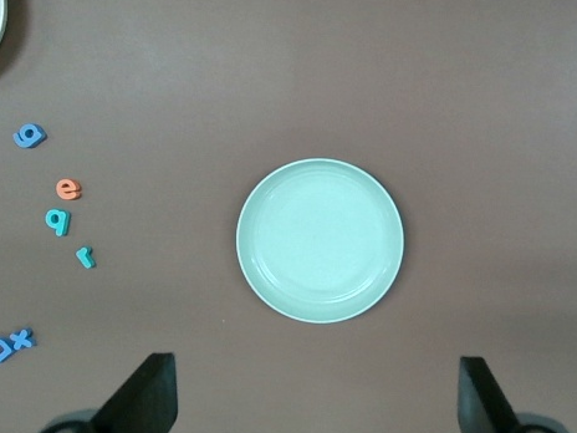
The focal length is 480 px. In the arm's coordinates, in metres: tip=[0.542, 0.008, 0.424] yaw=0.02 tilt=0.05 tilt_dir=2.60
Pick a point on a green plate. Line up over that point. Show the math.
Green plate: at (321, 240)
Going straight down, the gripper lands at: (357, 210)
Gap right in the picture ≈ -0.045 m
Gap up in the picture ≈ -0.037 m
Picture right, in the arm's axes = (cos(yaw), sin(yaw)) = (cos(0.02), sin(0.02)) = (1.000, 0.020)
Picture up, in the arm's axes = (-sin(yaw), cos(yaw)) = (-0.020, 1.000)
Move = gap right × picture right + gap up × picture up = -0.045 × (1.000, 0.020) + (-0.037) × (-0.020, 1.000) = (-0.044, -0.038) m
Goal = tip + move = (0.542, 0.008) + (-0.044, -0.038) = (0.498, -0.030) m
Distance to move = √((-0.044)² + (-0.038)²) = 0.058 m
Lined up already (within 0.02 m)? 0.058 ≥ 0.02, so no
